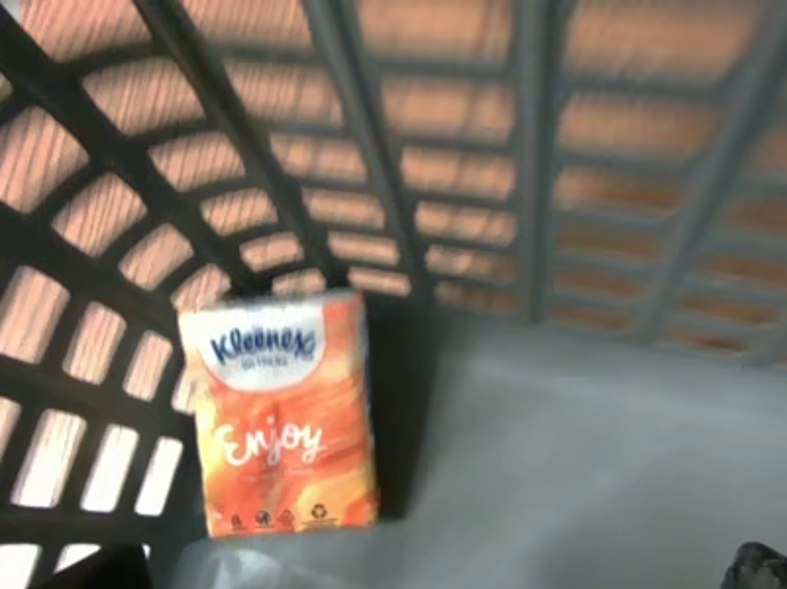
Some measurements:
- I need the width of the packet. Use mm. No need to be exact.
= 53
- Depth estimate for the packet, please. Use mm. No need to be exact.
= 193
